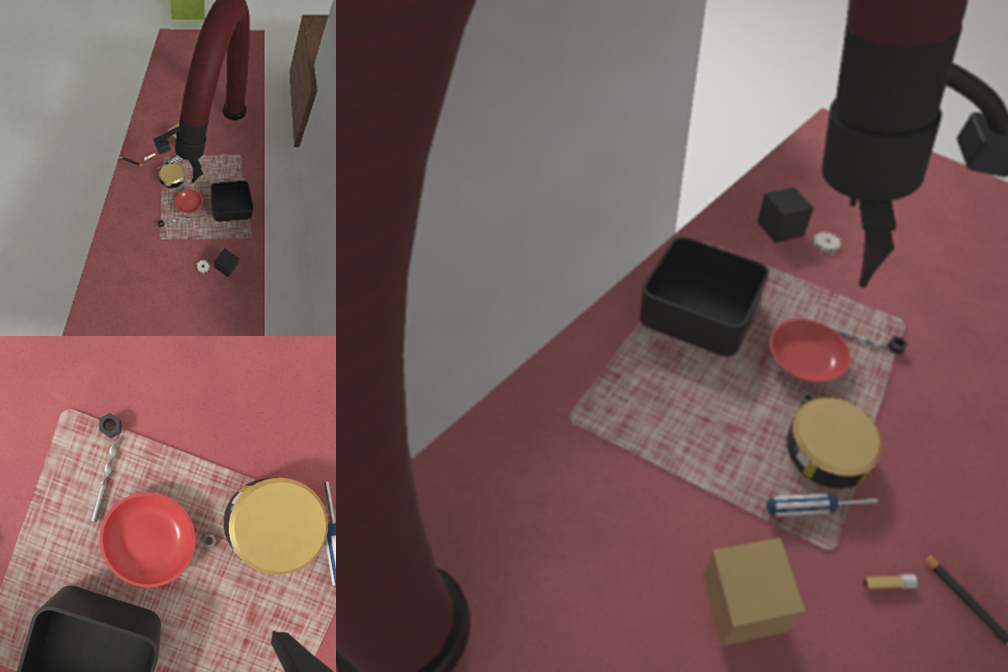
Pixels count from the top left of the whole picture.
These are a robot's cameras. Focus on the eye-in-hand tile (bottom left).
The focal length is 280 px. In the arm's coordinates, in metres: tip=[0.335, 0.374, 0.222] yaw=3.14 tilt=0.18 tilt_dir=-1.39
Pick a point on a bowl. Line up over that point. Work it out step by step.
Bowl: at (147, 540)
Spot straight below the gripper: (158, 540)
Gap right in the image ≈ -0.011 m
Gap up in the image ≈ 0.000 m
Image right, in the arm's axes = (cos(yaw), sin(yaw)) = (cos(3.14), sin(3.14)) = (-1.000, 0.002)
Image up, in the arm's axes = (-sin(yaw), cos(yaw)) = (-0.002, -1.000)
Move = gap right × image right + gap up × image up = -0.011 × (-1.000, 0.002) + 0.000 × (-0.002, -1.000) = (0.011, 0.000) m
New position = tip + move = (0.335, 0.374) + (0.011, 0.000) = (0.346, 0.374) m
Distance to move = √(0.011² + 0.000²) = 0.011 m
Already lined up (within 0.02 m)? 0.011 < 0.02, so yes
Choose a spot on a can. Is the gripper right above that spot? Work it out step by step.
Can: at (276, 525)
Spot straight below the gripper: (158, 540)
Gap right in the image ≈ 0.102 m
Gap up in the image ≈ 0.023 m
Image right, in the arm's axes = (cos(yaw), sin(yaw)) = (cos(3.14), sin(3.14)) = (-1.000, 0.002)
Image up, in the arm's axes = (-sin(yaw), cos(yaw)) = (-0.002, -1.000)
Move = gap right × image right + gap up × image up = 0.102 × (-1.000, 0.002) + 0.023 × (-0.002, -1.000) = (-0.102, -0.023) m
New position = tip + move = (0.335, 0.374) + (-0.102, -0.023) = (0.233, 0.351) m
Distance to move = √((-0.102)² + (-0.023)²) = 0.105 m
Lined up (within 0.02 m)? 0.105 ≥ 0.02, so no
